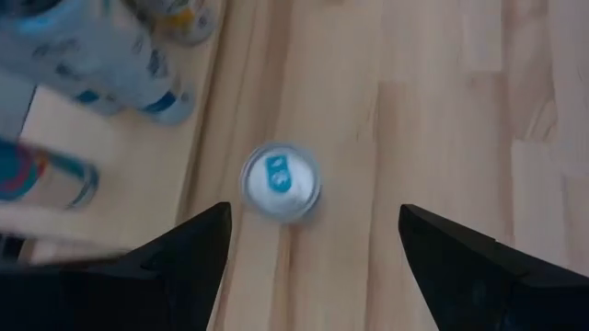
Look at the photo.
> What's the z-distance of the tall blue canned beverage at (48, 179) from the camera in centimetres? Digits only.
23.9
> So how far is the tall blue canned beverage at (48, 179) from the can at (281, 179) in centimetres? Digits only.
19.8
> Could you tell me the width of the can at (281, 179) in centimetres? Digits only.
5.3
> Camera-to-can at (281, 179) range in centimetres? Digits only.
18.8
